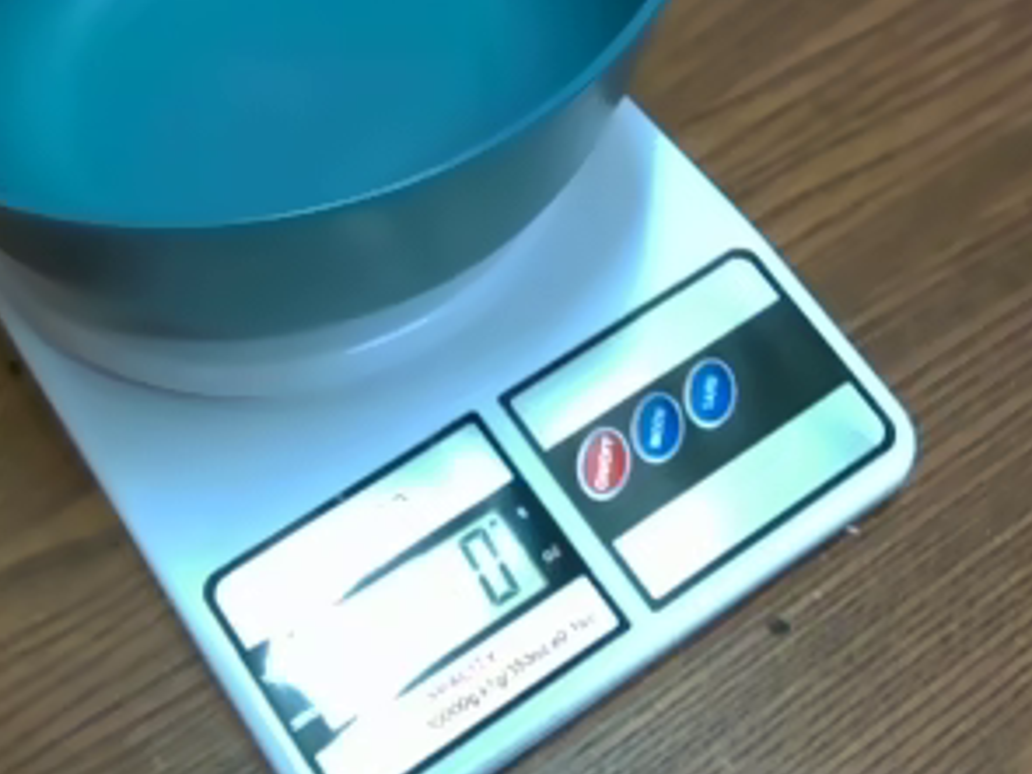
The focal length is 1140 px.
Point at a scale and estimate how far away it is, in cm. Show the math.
Location: (467, 488)
Edges: (149, 563), (711, 188)
Span in pixels = sqrt((711 - 149)^2 + (563 - 188)^2) = 676 px
True span: about 15.0 cm
Depth = focal length * true span / span in pixels = 1140 * 15.0 / 676 = 25.3 cm
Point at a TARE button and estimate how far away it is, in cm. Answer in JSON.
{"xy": [708, 379], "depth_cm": 24.6}
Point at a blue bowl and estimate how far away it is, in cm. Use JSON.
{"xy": [250, 82], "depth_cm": 26.0}
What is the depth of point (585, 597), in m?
0.231
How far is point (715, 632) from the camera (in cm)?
24.4
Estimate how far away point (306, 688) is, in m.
0.223
